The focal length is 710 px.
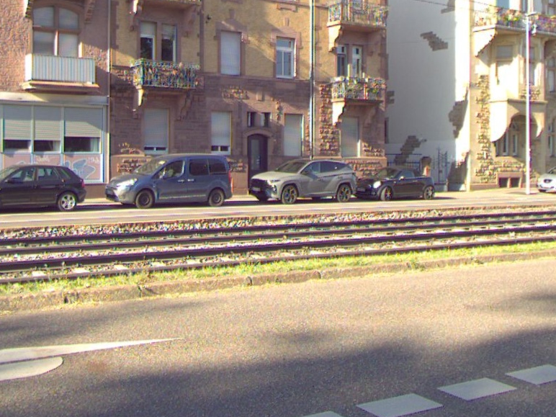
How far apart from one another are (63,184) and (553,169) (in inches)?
1010

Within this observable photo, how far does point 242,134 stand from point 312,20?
6.29 metres

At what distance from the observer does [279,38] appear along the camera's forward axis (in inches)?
1380

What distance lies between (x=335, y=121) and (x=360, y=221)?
1606 cm

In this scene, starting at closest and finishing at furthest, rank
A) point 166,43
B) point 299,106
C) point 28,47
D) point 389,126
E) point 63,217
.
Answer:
point 63,217 < point 28,47 < point 166,43 < point 299,106 < point 389,126

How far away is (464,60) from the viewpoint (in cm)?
3897

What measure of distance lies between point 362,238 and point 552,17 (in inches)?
1377

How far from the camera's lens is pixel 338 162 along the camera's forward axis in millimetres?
28338

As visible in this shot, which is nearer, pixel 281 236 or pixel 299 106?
pixel 281 236

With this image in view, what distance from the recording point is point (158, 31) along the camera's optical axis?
1113 inches

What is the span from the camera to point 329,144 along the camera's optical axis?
33.7m

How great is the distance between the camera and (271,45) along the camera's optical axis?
104 ft

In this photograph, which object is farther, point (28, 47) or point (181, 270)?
point (28, 47)

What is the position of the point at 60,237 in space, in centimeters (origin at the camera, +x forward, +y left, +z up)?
(1370, 431, -56)

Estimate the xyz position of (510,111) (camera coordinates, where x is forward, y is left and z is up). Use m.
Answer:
(41.67, -13.06, 5.31)

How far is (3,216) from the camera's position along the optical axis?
1703 cm

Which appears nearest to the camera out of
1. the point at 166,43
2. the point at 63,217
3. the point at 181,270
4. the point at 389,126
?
the point at 181,270

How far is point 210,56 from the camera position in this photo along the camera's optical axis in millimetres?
29789

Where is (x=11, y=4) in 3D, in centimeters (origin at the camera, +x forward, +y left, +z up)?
(2461, 975, 714)

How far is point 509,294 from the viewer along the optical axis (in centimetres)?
791

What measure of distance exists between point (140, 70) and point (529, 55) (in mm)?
23821

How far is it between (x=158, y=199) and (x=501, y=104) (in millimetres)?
22441

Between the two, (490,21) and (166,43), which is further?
(490,21)
